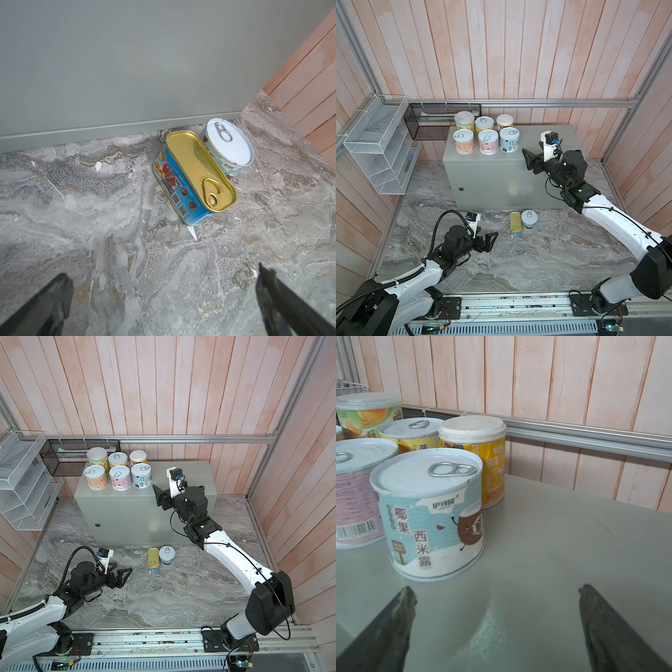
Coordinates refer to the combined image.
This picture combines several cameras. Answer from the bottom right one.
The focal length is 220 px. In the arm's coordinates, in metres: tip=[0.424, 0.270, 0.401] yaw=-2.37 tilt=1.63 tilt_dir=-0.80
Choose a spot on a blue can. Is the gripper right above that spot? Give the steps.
Blue can: pixel (431, 514)
Where the gripper would land: (493, 655)
Error right in the image ≈ -0.036 m
Error up in the image ≈ 0.042 m
Image right, in the arm's axes = (cos(yaw), sin(yaw)) = (cos(-2.37), sin(-2.37)) = (-0.717, -0.697)
Image up, in the arm's axes = (-sin(yaw), cos(yaw)) = (0.697, -0.717)
Move = error right × image right + error up × image up = -0.036 × (-0.717, -0.697) + 0.042 × (0.697, -0.717) = (0.055, -0.005) m
New position = tip + move = (0.424, 0.270) + (0.055, -0.005) = (0.479, 0.265) m
Distance to move = √(0.055² + (-0.005)²) = 0.055 m
Lined up (within 0.02 m)? 0.055 ≥ 0.02, so no
